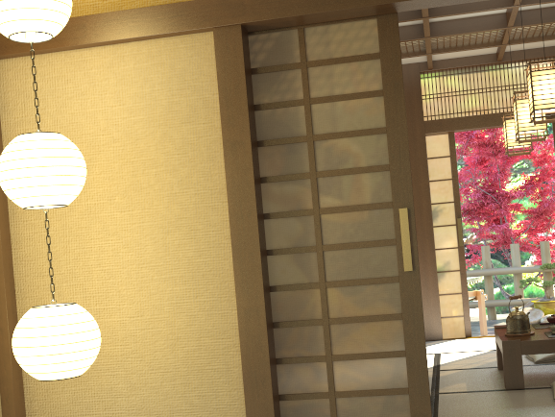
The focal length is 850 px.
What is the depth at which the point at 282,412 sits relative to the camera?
4.18 metres

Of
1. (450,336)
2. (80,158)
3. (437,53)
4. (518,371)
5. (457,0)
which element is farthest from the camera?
(450,336)

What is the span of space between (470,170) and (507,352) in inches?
250

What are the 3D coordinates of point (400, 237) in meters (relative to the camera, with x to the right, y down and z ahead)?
(0.59, 0.14, 4.08)

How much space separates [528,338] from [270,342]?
8.94 ft

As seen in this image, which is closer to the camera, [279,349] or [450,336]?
[279,349]

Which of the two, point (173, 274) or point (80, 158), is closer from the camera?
point (80, 158)

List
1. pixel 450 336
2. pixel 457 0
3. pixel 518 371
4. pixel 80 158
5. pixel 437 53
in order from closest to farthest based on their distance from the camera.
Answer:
pixel 80 158
pixel 457 0
pixel 518 371
pixel 437 53
pixel 450 336

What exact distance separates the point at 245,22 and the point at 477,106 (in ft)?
18.3

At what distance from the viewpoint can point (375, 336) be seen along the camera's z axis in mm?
4106

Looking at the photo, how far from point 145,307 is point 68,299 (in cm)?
41

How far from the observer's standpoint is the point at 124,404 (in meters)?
4.21

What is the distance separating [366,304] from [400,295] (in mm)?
174

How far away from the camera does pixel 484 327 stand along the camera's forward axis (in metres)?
9.92

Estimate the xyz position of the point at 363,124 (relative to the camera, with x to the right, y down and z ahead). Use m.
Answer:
(0.42, -0.41, 4.15)

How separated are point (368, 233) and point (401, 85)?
727mm

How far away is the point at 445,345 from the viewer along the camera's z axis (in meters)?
8.62

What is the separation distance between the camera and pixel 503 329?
676cm

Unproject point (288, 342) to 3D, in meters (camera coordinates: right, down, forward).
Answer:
(0.05, 0.66, 4.19)

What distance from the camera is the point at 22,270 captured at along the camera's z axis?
4331 mm

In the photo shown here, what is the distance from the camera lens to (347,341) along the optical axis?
13.6 ft

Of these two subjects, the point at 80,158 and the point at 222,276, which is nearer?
the point at 80,158

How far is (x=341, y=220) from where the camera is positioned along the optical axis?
4.15m
